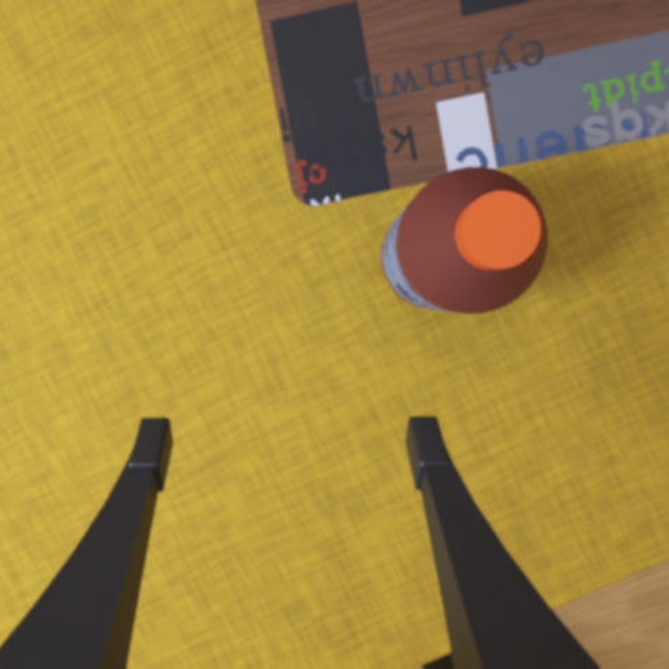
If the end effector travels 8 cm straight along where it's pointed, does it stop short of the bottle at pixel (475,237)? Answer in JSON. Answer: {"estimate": true}
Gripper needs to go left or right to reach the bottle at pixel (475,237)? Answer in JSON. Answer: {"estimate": "right"}
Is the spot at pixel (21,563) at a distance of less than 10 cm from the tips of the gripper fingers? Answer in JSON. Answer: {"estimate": false}
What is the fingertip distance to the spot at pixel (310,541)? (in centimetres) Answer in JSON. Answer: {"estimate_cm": 27.7}
